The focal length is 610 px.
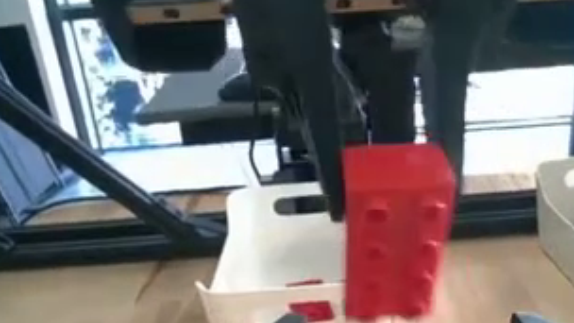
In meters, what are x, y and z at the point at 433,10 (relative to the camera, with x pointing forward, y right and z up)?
(0.207, 0.049, 0.050)

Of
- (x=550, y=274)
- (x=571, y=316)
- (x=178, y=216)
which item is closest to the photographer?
(x=571, y=316)

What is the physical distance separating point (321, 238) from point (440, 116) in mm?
402

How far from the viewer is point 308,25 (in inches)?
7.69

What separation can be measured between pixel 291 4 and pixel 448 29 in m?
0.052

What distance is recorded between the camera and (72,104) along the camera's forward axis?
11.382 feet

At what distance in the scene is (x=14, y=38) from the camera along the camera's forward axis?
320.0 cm

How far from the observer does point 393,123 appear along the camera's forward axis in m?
0.235

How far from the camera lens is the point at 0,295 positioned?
0.605 metres

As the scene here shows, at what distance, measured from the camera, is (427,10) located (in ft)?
0.689

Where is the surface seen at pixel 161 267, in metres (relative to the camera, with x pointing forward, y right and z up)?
(0.626, -0.125, -0.107)

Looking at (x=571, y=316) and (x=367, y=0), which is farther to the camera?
(x=571, y=316)

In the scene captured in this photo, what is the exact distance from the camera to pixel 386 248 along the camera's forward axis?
17.7cm

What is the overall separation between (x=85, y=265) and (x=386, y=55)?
50.7 centimetres

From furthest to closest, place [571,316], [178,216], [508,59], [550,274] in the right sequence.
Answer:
[178,216], [550,274], [571,316], [508,59]

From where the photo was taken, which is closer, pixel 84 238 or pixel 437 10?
pixel 437 10

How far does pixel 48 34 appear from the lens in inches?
131.42

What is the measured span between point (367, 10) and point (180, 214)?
1.478ft

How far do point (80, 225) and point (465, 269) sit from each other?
41.9cm

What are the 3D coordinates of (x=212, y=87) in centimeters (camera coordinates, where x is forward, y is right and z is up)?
(104.8, -11.9, 11.8)

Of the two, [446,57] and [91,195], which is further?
[91,195]

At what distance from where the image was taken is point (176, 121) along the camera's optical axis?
3.197 feet

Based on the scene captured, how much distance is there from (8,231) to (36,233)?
0.105 ft
